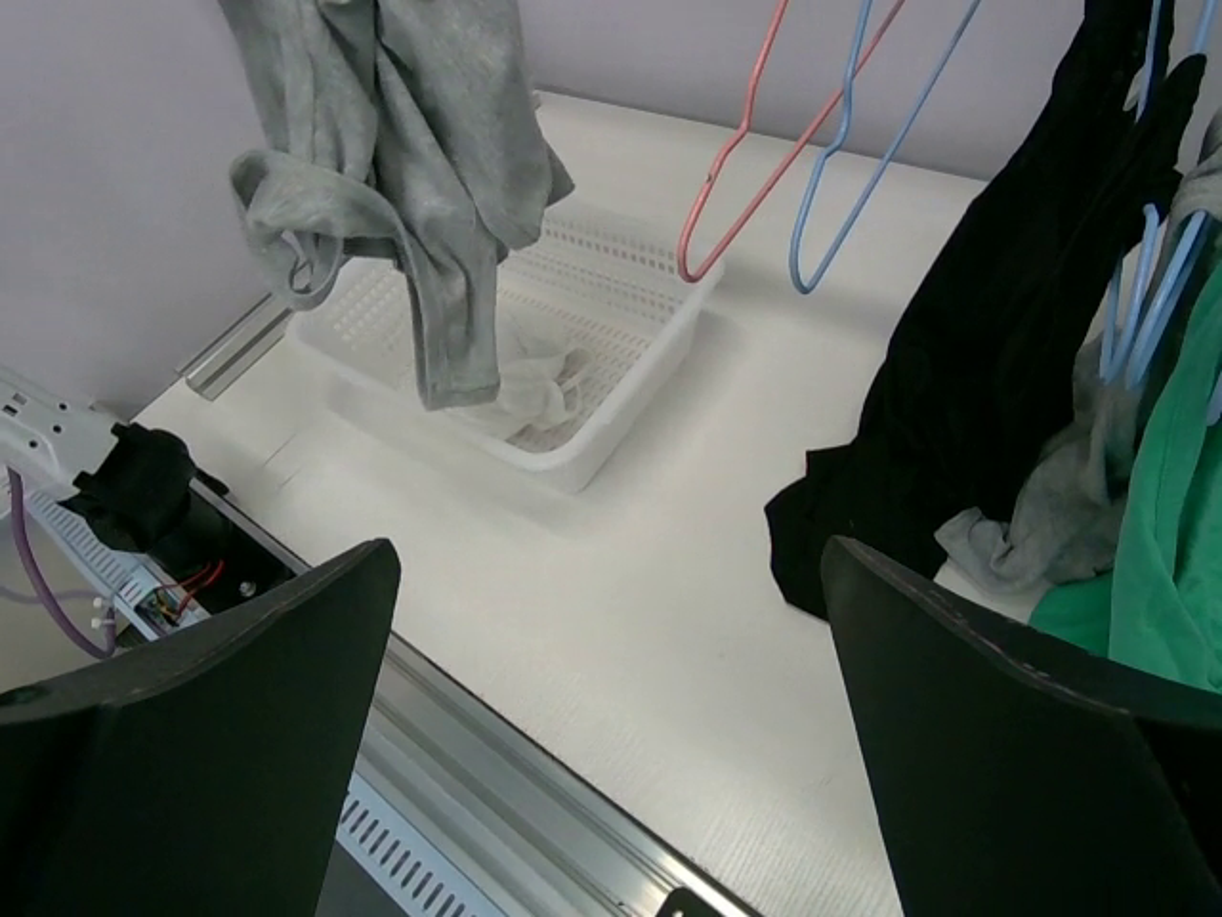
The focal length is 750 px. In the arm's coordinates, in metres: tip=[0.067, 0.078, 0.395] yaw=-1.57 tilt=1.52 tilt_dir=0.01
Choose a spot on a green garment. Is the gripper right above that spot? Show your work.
Green garment: at (1152, 616)
Where the gripper would land: (736, 864)
Gap right in the image ≈ 0.191 m
Gap up in the image ≈ 0.058 m
Image right, in the arm's axes = (cos(yaw), sin(yaw)) = (cos(-1.57), sin(-1.57)) = (0.001, -1.000)
Image up, in the arm's axes = (-sin(yaw), cos(yaw)) = (1.000, 0.001)
Move = gap right × image right + gap up × image up = 0.191 × (0.001, -1.000) + 0.058 × (1.000, 0.001) = (0.058, -0.191) m
New position = tip + move = (0.067, 0.078) + (0.058, -0.191) = (0.125, -0.113) m
Distance to move = √(0.058² + (-0.191)²) = 0.200 m
Lined up (within 0.02 m)? 0.200 ≥ 0.02, so no
